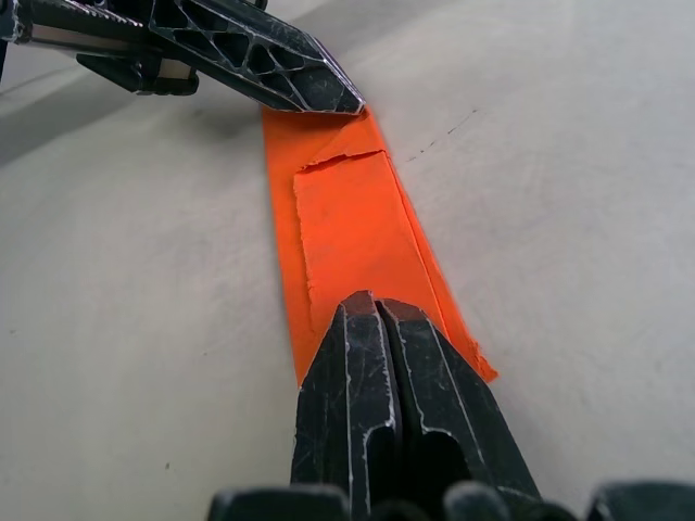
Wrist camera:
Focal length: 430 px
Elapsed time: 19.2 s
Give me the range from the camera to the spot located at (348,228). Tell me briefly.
Depth: 0.123 m.
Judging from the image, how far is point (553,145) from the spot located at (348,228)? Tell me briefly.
0.063 m or so.
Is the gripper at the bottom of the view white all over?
No, it is black, with pale worn lines along its edges.
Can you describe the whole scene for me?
A black gripper with worn edges points in from the bottom of the view, with its tips over a folded orange item on a pale grey surface. A second black robot gripper reaches in from the upper left and touches the far end of the item. The rest of the surface is mostly bare, with a few small marks and specks.
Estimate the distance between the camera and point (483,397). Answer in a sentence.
Its depth is about 0.066 m.
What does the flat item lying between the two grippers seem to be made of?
It seems to be made of thin fabric or a similar soft sheet material, with slightly frayed edges.
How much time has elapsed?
19.2 seconds
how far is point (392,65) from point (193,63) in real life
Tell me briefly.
Around 0.070 m.
